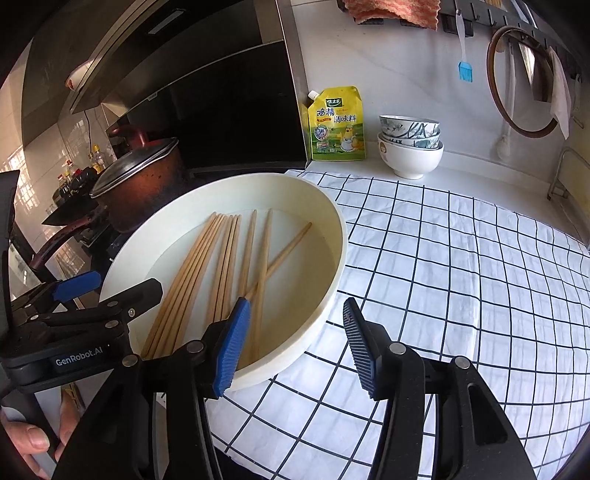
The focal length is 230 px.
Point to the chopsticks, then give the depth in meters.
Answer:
(229, 258), 0.265 meters

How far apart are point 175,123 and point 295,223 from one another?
0.526 metres

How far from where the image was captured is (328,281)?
0.224 meters

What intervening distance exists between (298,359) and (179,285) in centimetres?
16.3

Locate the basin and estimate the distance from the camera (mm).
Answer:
(332, 291), 149 mm

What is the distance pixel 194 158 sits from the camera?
58.2 cm

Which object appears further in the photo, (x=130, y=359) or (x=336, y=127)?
(x=336, y=127)

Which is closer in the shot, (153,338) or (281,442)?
(281,442)

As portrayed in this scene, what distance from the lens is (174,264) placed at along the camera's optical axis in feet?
0.926

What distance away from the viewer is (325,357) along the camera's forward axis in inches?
7.57

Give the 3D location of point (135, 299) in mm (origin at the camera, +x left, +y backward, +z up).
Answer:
(94, -106, -28)

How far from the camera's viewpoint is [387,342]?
0.077m

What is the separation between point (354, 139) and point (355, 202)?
19.5cm

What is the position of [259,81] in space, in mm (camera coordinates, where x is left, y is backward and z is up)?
(76, -368, 352)

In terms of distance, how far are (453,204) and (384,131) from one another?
17.9cm

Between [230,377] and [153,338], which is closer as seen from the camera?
[230,377]

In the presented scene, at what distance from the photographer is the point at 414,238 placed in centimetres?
27.6

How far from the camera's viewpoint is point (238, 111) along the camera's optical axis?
0.436 meters

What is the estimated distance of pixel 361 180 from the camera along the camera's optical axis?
0.377 m

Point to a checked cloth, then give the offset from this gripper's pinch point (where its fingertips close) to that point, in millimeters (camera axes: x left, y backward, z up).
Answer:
(460,266), offset (-205, -100, 18)
